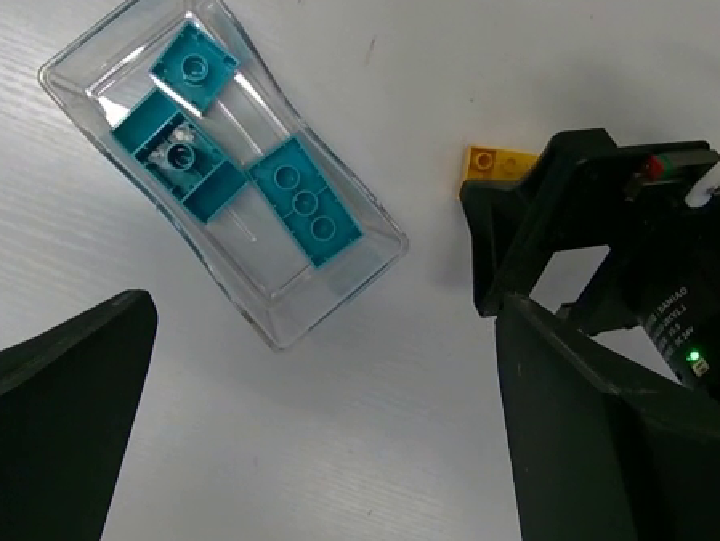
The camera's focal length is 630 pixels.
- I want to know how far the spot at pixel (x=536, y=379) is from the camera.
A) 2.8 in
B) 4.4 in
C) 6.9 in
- B) 4.4 in
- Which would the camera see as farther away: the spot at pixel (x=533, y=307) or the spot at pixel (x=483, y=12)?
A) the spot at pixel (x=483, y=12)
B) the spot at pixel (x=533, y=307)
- A) the spot at pixel (x=483, y=12)
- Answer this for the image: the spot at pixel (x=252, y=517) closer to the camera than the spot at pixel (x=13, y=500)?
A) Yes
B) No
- B) No
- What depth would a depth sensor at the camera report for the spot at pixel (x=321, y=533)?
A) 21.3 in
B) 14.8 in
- B) 14.8 in
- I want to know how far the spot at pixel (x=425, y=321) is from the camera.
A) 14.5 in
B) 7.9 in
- A) 14.5 in
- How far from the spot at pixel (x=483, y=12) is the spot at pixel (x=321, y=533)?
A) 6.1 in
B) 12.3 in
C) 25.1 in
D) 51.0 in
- B) 12.3 in
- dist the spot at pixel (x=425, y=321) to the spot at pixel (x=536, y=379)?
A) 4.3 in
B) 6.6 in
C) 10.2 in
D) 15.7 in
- C) 10.2 in
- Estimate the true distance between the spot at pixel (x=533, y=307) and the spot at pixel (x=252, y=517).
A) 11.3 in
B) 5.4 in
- A) 11.3 in
